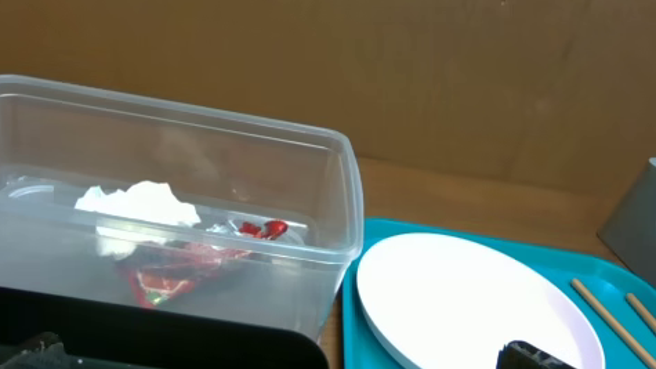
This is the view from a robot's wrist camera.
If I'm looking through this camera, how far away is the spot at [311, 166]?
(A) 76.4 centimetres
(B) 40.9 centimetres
(B) 40.9 centimetres
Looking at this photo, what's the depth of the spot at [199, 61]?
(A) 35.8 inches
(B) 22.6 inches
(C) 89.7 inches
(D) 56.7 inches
(B) 22.6 inches
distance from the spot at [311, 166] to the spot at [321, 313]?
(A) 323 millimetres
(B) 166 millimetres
(B) 166 millimetres
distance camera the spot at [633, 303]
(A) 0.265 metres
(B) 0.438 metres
(B) 0.438 metres
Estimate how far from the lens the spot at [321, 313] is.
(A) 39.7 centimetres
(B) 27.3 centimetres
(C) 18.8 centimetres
(B) 27.3 centimetres
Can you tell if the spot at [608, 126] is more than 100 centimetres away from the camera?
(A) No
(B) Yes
(A) No
